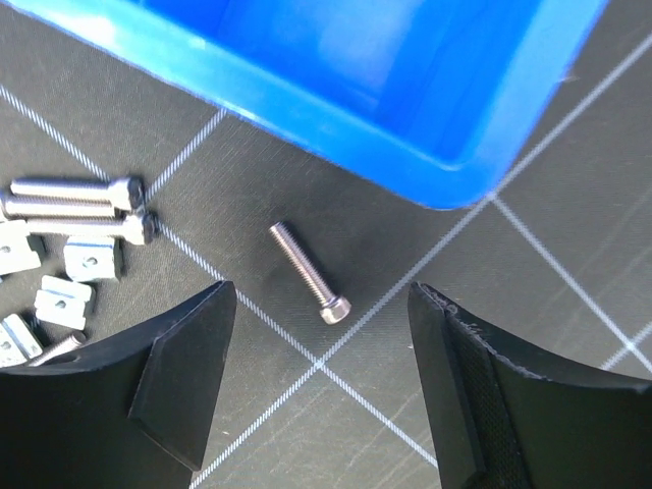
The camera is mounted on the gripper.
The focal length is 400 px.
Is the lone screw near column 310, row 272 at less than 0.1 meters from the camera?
No.
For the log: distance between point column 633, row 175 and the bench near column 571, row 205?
About 0.030 meters.
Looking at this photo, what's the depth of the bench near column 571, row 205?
About 0.175 meters.
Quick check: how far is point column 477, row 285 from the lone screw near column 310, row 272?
About 0.076 meters.
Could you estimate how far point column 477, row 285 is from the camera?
About 0.180 meters.
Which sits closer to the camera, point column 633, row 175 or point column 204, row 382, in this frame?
Point column 204, row 382.
